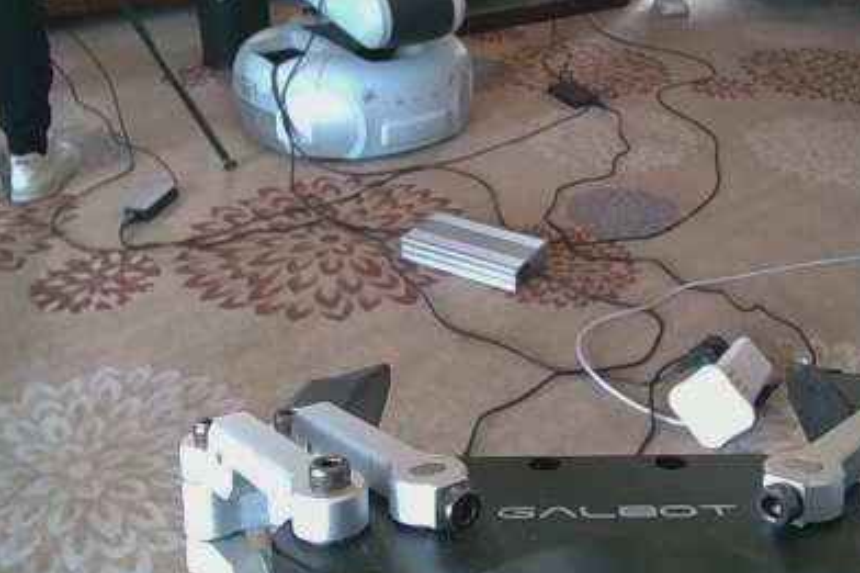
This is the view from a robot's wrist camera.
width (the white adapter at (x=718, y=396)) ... 10 cm
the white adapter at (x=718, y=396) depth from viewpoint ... 120 cm
